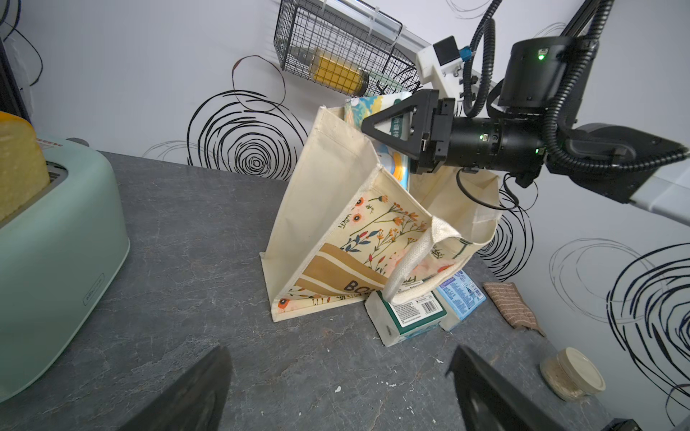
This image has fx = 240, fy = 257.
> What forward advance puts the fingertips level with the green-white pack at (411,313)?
26.3 centimetres or so.
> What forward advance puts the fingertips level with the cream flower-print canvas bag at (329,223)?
21.2 centimetres or so.
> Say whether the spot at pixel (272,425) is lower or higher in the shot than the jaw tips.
In the shot, the spot at pixel (272,425) appears lower than the jaw tips.
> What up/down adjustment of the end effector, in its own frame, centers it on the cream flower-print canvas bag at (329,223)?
Move the gripper 5.8 centimetres down.
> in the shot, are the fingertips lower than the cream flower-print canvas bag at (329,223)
Yes.
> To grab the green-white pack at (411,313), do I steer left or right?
Right, judging by the image.
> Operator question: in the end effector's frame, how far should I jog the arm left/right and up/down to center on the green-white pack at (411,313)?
The gripper should go 12.8 centimetres right and 26.2 centimetres down.
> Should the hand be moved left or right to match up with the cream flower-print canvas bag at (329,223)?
My answer: left.
